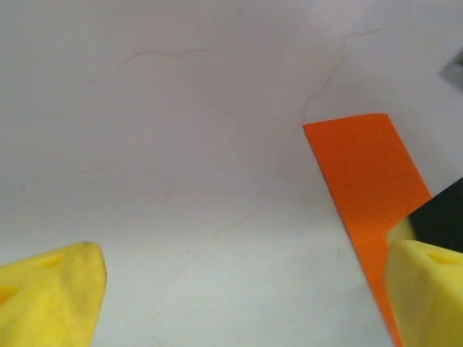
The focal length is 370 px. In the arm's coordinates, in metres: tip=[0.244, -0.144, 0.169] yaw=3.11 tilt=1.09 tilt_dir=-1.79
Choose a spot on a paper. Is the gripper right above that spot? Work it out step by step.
Paper: pixel (370, 175)
Where the gripper would land: (153, 328)
Error right in the image ≈ 0.175 m
Error up in the image ≈ 0.126 m
Image right, in the arm's axes = (cos(yaw), sin(yaw)) = (cos(3.11), sin(3.11)) = (-1.000, 0.032)
Image up, in the arm's axes = (-sin(yaw), cos(yaw)) = (-0.032, -1.000)
Move = error right × image right + error up × image up = 0.175 × (-1.000, 0.032) + 0.126 × (-0.032, -1.000) = (-0.179, -0.120) m
New position = tip + move = (0.244, -0.144) + (-0.179, -0.120) = (0.065, -0.264) m
Length of the move = √((-0.179)² + (-0.120)²) = 0.216 m
Lined up (within 0.02 m)? 0.216 ≥ 0.02, so no
